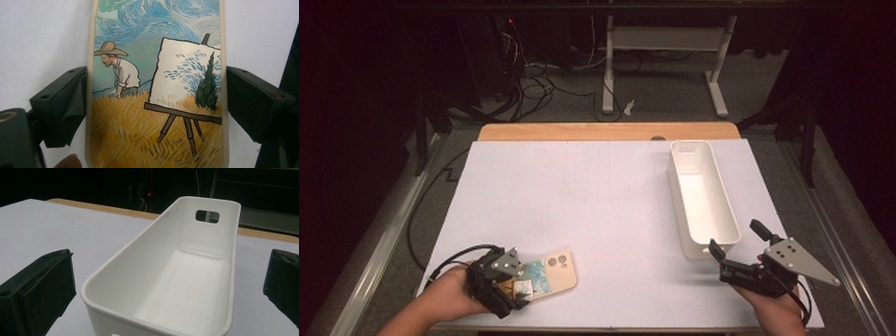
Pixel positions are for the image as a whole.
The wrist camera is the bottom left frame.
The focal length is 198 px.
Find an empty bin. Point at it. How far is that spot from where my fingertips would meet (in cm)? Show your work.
Where the fingertips would meet: pixel (167, 262), depth ≈ 11.2 cm
Empty bin: pixel (173, 278), depth ≈ 29.8 cm
Forward = object depth − fingertip depth = 29.8 − 11.2 = 18.6 cm
Right of the fingertips ≈ 2.4 cm
Down from the fingertips ≈ 3.5 cm
Total distance = √(forward² + right² + down²) = √(18.6² + 2.4² + 3.5²) = 19.1 cm
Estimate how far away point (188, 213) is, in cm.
34.5
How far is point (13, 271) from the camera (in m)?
0.304
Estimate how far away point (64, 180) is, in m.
1.535
